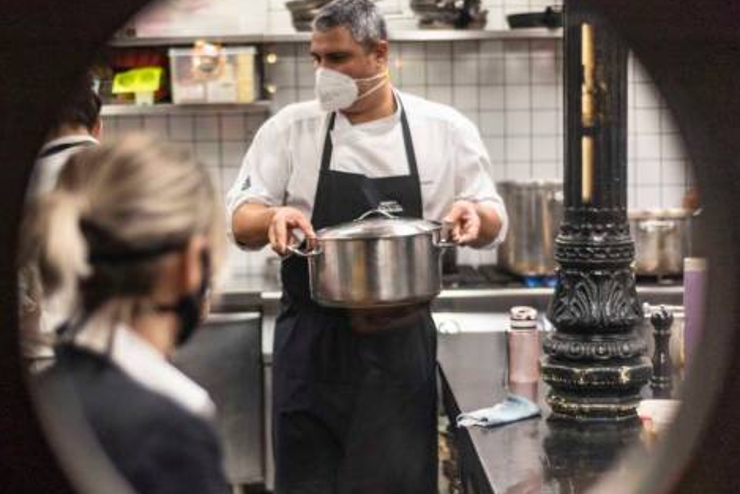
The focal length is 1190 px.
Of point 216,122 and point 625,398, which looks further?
point 216,122

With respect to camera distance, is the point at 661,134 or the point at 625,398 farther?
the point at 661,134

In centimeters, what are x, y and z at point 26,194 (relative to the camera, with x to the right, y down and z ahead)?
(-18, -3, 61)

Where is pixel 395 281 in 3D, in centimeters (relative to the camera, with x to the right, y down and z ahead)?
(5, 6, 216)

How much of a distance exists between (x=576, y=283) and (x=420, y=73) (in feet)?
8.30

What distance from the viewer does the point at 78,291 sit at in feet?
2.16

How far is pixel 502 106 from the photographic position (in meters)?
4.19

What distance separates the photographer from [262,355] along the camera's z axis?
3616mm

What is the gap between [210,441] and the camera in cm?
72

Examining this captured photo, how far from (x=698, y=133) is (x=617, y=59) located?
3.68 feet

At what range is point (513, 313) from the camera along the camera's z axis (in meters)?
2.08

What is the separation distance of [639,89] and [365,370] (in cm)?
223

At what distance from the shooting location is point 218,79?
3892mm

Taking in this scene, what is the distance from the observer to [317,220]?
98.7 inches

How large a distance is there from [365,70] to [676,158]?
2.05m

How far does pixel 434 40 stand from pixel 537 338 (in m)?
2.11

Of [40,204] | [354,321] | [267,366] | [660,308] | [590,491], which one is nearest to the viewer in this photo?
[40,204]

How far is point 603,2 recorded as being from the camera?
2.02ft

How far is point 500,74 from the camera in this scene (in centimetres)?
417

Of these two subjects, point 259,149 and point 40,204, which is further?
point 259,149

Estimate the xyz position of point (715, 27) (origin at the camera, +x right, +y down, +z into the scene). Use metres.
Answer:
(0.18, -0.11, 0.61)

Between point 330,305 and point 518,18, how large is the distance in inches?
79.8

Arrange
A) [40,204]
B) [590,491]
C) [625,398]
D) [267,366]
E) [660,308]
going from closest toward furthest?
[40,204]
[590,491]
[625,398]
[660,308]
[267,366]
